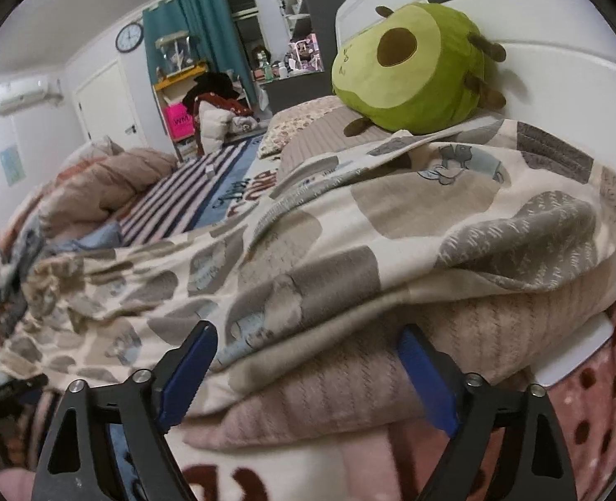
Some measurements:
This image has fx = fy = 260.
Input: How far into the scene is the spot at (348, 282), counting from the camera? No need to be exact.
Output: The spot at (348, 282) lies at roughly 4in from the camera.
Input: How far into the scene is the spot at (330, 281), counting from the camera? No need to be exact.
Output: The spot at (330, 281) lies at roughly 5in from the camera.
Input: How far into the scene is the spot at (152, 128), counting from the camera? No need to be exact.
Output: The spot at (152, 128) lies at roughly 97in from the camera.
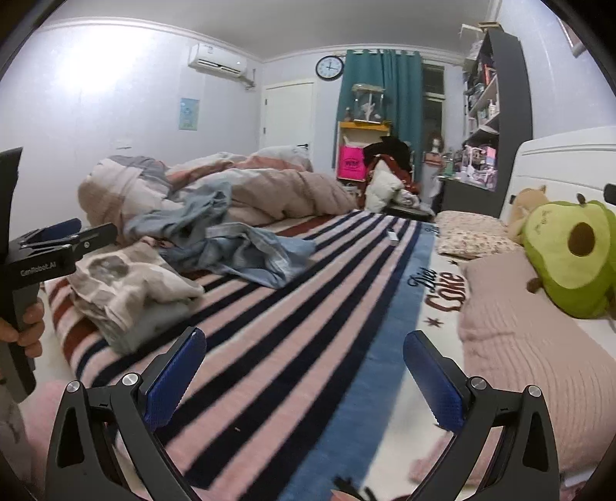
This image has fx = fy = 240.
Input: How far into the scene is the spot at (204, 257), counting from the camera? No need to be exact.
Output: The spot at (204, 257) lies at roughly 22in from the camera.
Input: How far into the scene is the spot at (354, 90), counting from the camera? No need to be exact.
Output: The spot at (354, 90) lies at roughly 89in from the camera.
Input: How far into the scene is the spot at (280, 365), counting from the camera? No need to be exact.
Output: The spot at (280, 365) lies at roughly 13in from the camera.
